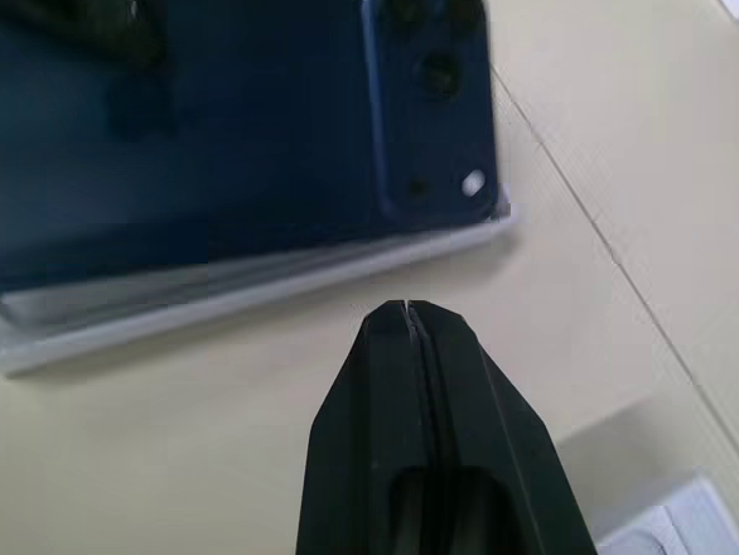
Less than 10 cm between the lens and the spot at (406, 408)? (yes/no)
Yes.
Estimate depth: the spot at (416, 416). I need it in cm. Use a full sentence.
Seen from the camera, the spot at (416, 416) lies at a depth of 6.3 cm.
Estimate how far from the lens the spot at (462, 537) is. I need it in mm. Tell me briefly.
The spot at (462, 537) is at a depth of 61 mm.
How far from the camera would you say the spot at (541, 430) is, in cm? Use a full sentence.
The camera is separated from the spot at (541, 430) by 6.6 cm.
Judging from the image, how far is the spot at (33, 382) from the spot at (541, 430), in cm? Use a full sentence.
The vector from the spot at (33, 382) to the spot at (541, 430) has a length of 13.8 cm.
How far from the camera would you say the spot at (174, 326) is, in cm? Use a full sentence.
The spot at (174, 326) has a depth from the camera of 15.4 cm.
